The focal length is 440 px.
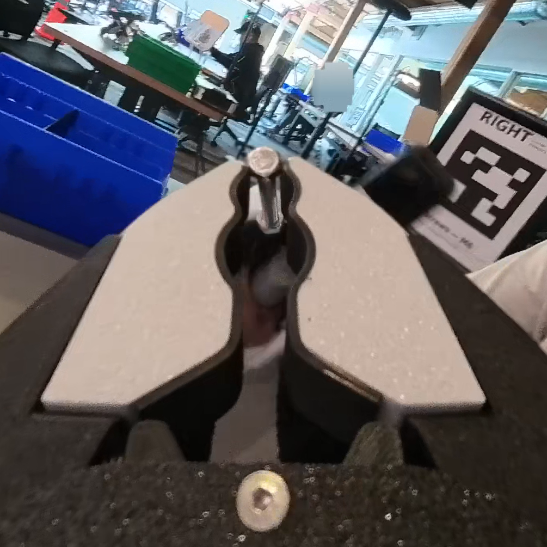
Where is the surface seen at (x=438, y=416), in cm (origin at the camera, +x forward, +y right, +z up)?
(6.6, 2.3, -1.9)

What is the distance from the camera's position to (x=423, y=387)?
0.069 m

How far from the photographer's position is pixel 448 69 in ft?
13.121

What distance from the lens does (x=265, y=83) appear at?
148.18 inches

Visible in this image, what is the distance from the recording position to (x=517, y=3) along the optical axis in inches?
158.09

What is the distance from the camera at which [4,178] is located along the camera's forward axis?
0.411m

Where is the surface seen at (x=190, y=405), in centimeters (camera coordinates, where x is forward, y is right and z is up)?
(7.3, -1.3, -1.9)

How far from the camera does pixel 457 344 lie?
75 mm

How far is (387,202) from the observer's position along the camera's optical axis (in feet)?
0.945

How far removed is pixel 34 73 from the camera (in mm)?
537

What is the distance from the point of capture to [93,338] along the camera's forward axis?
75 millimetres

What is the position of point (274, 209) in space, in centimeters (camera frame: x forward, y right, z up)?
(13.4, 0.1, 2.1)
